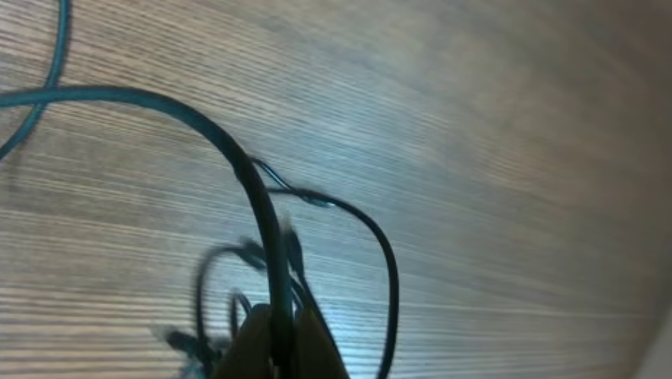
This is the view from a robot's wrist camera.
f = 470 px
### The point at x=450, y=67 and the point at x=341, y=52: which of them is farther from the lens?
The point at x=450, y=67.

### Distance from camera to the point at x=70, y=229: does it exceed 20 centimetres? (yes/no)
Yes.

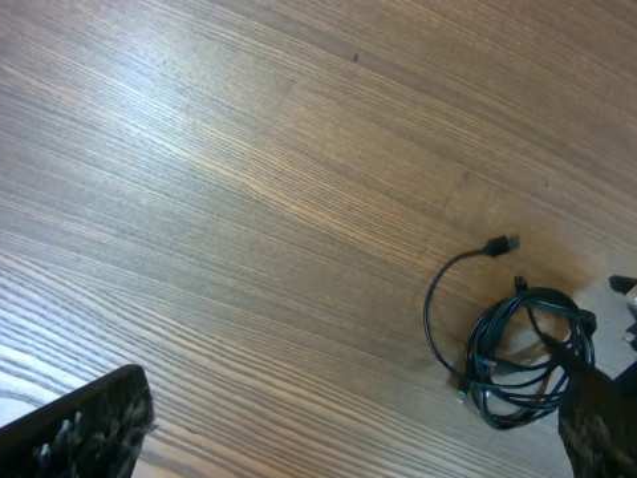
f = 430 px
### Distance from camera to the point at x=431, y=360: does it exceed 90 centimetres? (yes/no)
No.

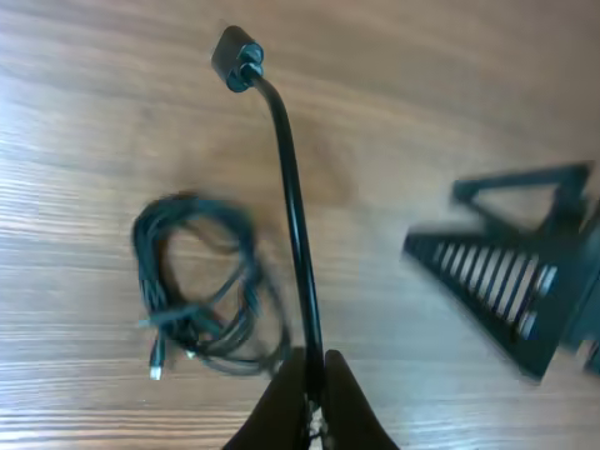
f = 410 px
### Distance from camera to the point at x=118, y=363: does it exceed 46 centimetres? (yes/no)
No.

